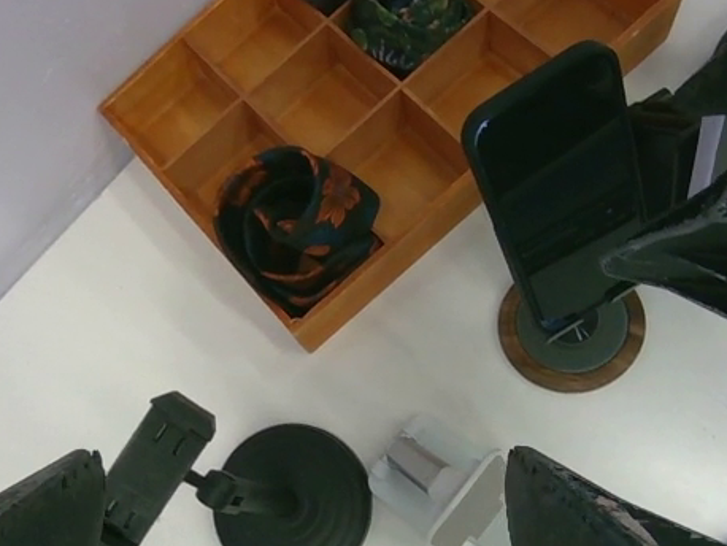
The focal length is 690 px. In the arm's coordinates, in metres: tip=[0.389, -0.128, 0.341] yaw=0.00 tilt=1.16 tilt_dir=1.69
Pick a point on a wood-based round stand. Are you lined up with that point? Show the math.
Wood-based round stand: pixel (588, 373)
Going straight down, the gripper lands at: (440, 524)
Gap right in the image ≈ 0.101 m
Gap up in the image ≈ 0.094 m
Image right, in the arm's axes = (cos(yaw), sin(yaw)) = (cos(0.00), sin(0.00)) = (1.000, 0.000)
Image up, in the arm's axes = (-sin(yaw), cos(yaw)) = (0.000, 1.000)
Move = gap right × image right + gap up × image up = 0.101 × (1.000, 0.000) + 0.094 × (0.000, 1.000) = (0.101, 0.094) m
Target = tip + move = (0.389, -0.128) + (0.101, 0.094) = (0.490, -0.034) m
Length of the move = √(0.101² + 0.094²) = 0.138 m
Lined up (within 0.02 m)? 0.138 ≥ 0.02, so no
